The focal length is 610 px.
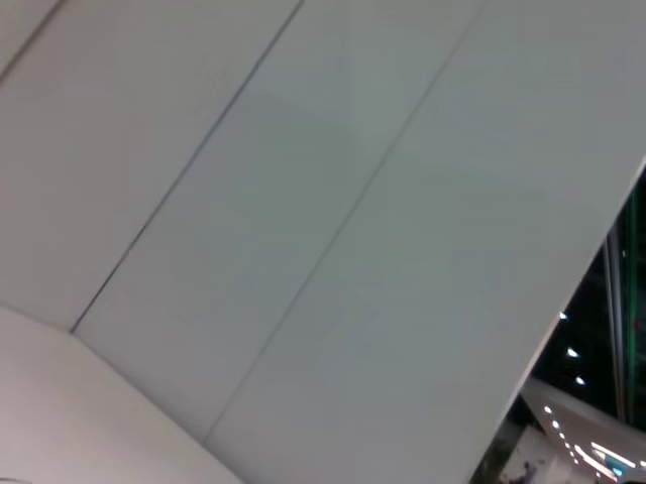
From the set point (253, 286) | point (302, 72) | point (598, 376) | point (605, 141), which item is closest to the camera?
point (605, 141)

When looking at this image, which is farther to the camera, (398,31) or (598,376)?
(598,376)

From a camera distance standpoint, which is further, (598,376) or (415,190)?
(598,376)

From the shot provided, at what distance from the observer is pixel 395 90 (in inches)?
46.72

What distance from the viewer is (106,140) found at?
45.76 inches

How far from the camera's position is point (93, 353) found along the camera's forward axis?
1197mm

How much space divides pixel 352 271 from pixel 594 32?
0.584 metres

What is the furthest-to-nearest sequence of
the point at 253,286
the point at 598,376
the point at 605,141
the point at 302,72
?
the point at 598,376, the point at 302,72, the point at 253,286, the point at 605,141

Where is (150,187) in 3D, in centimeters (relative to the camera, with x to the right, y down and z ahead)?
(-33.8, -12.1, 126.3)

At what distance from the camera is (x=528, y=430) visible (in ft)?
20.343

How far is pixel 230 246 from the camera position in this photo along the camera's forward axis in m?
1.182

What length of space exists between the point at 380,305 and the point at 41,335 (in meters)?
0.593

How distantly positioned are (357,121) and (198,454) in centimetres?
66.6

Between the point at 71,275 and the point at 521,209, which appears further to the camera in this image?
the point at 71,275

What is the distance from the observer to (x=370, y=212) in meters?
1.088

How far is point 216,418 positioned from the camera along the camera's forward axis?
1036 mm

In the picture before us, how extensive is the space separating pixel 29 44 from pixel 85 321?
0.536m

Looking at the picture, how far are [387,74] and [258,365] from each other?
0.615 meters

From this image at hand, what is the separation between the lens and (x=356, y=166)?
3.754 feet

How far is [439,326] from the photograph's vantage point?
94.5cm

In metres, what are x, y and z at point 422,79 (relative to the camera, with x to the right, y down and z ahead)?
(0.202, -0.317, 1.172)

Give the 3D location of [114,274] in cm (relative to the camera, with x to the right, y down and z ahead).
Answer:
(-41.5, 6.0, 127.4)

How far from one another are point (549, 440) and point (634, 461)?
759mm
